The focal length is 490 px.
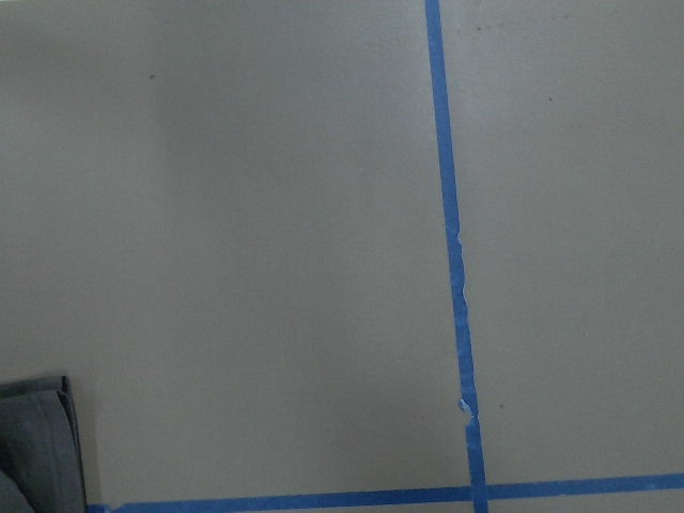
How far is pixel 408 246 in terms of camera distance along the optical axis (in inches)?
13.86

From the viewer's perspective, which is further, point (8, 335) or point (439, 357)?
point (8, 335)

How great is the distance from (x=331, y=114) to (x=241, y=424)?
235mm

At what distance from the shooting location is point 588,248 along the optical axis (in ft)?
1.11

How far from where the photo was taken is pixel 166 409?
363 mm

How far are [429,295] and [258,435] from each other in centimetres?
15.8

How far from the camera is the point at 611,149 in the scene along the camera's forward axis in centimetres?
34.1

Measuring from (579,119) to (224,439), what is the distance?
0.34 meters

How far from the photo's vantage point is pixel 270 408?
35.5 cm

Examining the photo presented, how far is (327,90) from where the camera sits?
365 millimetres

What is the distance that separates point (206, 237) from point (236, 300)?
0.05 m

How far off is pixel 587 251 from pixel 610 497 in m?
0.17

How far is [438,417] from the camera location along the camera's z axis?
13.48 inches

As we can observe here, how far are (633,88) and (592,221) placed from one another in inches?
3.85

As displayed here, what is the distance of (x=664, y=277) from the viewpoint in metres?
0.33

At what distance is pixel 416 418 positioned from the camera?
344 mm

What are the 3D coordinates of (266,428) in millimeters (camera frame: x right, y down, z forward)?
(-55, 124, 354)

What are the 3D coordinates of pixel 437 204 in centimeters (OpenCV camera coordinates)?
(6.7, -3.6, 35.2)

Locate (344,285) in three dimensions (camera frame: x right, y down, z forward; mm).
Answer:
(1, 22, 355)

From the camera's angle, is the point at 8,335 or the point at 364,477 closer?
the point at 364,477

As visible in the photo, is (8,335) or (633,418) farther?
(8,335)
